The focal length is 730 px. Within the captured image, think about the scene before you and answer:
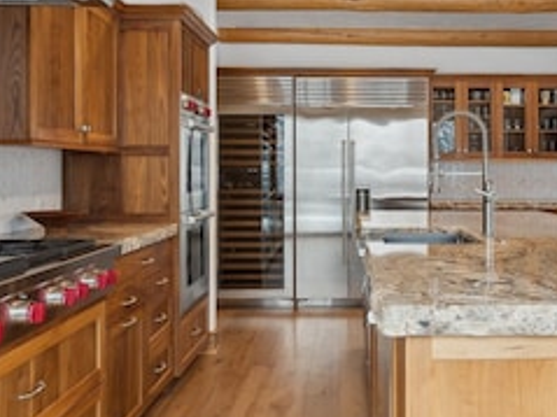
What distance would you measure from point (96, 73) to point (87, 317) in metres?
1.49

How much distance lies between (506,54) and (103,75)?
4.86m

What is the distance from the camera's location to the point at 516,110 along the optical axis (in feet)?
23.8

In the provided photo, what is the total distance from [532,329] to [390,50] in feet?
20.5

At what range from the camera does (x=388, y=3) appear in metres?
5.52

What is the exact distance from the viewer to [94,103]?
12.2ft

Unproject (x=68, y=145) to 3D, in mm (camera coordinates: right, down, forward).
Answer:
(-927, -294, 3445)

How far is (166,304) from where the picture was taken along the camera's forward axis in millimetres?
3928

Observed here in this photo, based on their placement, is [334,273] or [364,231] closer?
[364,231]

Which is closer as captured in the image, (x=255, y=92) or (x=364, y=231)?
(x=364, y=231)

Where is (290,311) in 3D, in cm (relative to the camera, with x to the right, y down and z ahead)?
(13, 85, 633)

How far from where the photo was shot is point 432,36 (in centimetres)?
680

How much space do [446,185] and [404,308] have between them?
6.11 m

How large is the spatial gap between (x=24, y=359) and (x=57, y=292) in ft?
0.73

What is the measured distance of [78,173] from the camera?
13.8 feet

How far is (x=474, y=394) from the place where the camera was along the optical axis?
1.51 metres

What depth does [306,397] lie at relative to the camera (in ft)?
12.9

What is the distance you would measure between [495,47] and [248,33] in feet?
8.30

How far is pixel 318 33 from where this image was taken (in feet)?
22.6

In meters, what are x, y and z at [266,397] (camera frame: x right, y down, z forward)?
(-0.04, 0.98, 3.96)
